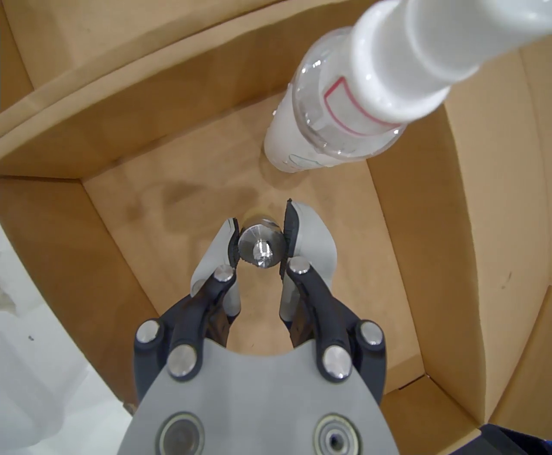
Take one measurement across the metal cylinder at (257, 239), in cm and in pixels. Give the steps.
Real span ≈ 2.4 cm
Endpoints: (240, 234), (285, 248)
Span in the image = √((285 - 240)² + (248 - 234)²) = 47 px
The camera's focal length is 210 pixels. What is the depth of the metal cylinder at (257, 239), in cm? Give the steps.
Distance from the camera = focal length · real span / span in the image = 210 · 2.4 / 47 = 10.7 cm
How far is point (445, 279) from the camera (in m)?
0.138
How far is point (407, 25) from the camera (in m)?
0.031
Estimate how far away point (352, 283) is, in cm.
17.9
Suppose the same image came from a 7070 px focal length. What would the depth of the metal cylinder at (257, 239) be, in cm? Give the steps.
Distance from the camera = focal length · real span / span in the image = 7070 · 2.4 / 47 = 361.0 cm
